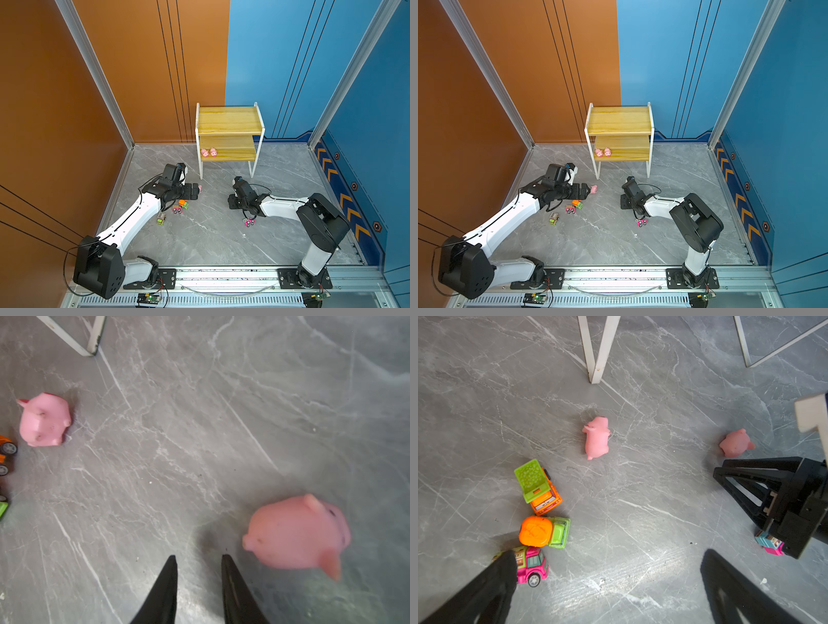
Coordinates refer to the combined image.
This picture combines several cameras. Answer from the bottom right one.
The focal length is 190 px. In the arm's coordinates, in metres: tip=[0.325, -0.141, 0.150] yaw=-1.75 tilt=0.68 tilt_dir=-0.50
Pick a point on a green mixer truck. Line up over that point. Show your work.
Green mixer truck: at (543, 531)
Going straight down, the gripper lands at: (579, 519)
Error right in the image ≈ -0.038 m
Error up in the image ≈ -0.004 m
Image right, in the arm's axes = (cos(yaw), sin(yaw)) = (cos(-1.75), sin(-1.75)) = (-0.178, -0.984)
Image up, in the arm's axes = (-sin(yaw), cos(yaw)) = (0.984, -0.178)
Move = error right * image right + error up * image up = -0.038 * (-0.178, -0.984) + (-0.004) * (0.984, -0.178) = (0.003, 0.038) m
Goal = tip + move = (0.325, -0.141) + (0.003, 0.038) = (0.328, -0.103) m
Length of the move = sqrt(0.003^2 + 0.038^2) = 0.038 m
Lined up to begin with (within 0.02 m)? 0.038 >= 0.02, so no
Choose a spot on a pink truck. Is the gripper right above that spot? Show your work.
Pink truck: at (530, 563)
Going straight down, the gripper lands at: (579, 519)
Error right in the image ≈ -0.050 m
Error up in the image ≈ -0.033 m
Image right, in the arm's axes = (cos(yaw), sin(yaw)) = (cos(-1.75), sin(-1.75)) = (-0.178, -0.984)
Image up, in the arm's axes = (-sin(yaw), cos(yaw)) = (0.984, -0.178)
Move = error right * image right + error up * image up = -0.050 * (-0.178, -0.984) + (-0.033) * (0.984, -0.178) = (-0.024, 0.055) m
Goal = tip + move = (0.325, -0.141) + (-0.024, 0.055) = (0.301, -0.086) m
Length of the move = sqrt((-0.024)^2 + 0.055^2) = 0.060 m
Lined up (within 0.02 m)? 0.060 >= 0.02, so no
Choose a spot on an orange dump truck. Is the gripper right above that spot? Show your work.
Orange dump truck: at (537, 486)
Going straight down, the gripper lands at: (579, 519)
Error right in the image ≈ -0.047 m
Error up in the image ≈ 0.036 m
Image right, in the arm's axes = (cos(yaw), sin(yaw)) = (cos(-1.75), sin(-1.75)) = (-0.178, -0.984)
Image up, in the arm's axes = (-sin(yaw), cos(yaw)) = (0.984, -0.178)
Move = error right * image right + error up * image up = -0.047 * (-0.178, -0.984) + 0.036 * (0.984, -0.178) = (0.044, 0.040) m
Goal = tip + move = (0.325, -0.141) + (0.044, 0.040) = (0.369, -0.101) m
Length of the move = sqrt(0.044^2 + 0.040^2) = 0.059 m
Lined up (within 0.02 m)? 0.059 >= 0.02, so no
